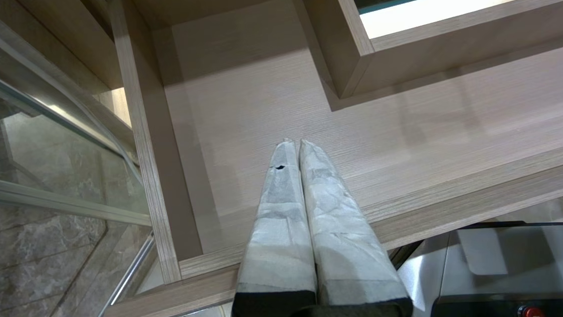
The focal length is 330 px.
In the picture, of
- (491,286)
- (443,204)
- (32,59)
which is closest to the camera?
(443,204)

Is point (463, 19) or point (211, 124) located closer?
point (463, 19)

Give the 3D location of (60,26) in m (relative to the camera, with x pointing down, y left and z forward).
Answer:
(-0.160, 0.268, 0.387)

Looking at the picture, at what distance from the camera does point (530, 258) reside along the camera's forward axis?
45.4cm

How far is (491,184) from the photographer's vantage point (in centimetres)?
32.2

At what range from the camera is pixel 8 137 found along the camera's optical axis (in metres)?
0.318

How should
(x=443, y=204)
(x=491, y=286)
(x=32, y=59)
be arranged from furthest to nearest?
(x=491, y=286)
(x=32, y=59)
(x=443, y=204)

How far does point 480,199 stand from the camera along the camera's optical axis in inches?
11.47

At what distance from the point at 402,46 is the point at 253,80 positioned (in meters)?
0.211

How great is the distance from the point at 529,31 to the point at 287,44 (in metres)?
0.333

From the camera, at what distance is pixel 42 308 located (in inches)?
23.41

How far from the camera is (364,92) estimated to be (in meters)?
0.490

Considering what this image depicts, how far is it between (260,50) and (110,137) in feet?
0.970

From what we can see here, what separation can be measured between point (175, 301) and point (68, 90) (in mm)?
338

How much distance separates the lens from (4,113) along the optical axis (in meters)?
0.324

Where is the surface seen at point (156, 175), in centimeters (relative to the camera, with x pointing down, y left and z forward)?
(1.8, 12.6, 32.5)

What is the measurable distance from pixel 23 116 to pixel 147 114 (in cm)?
14.0

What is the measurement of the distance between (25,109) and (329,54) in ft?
1.265

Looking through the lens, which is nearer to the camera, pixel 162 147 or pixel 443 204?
pixel 443 204

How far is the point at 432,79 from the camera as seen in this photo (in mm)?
503

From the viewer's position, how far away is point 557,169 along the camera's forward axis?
12.86 inches

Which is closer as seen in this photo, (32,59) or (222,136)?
(32,59)

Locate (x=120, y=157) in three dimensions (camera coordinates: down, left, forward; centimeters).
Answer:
(-0.2, 29.2, 57.8)
